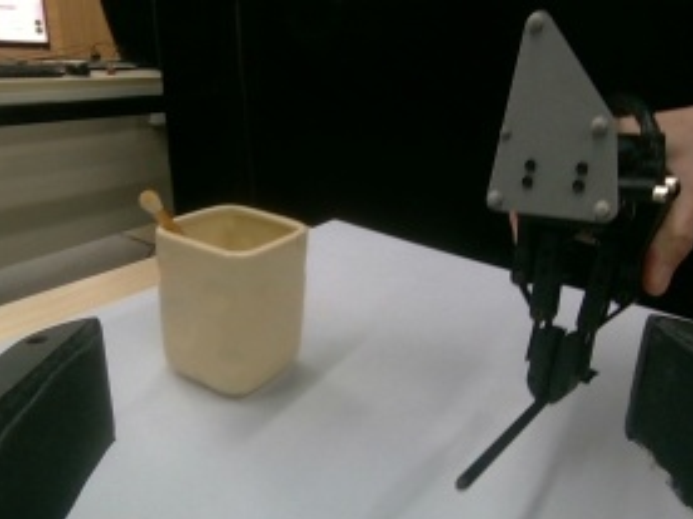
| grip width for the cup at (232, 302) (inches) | 3.8 |
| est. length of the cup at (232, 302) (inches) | 5.4 |
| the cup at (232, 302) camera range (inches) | 13.3 |
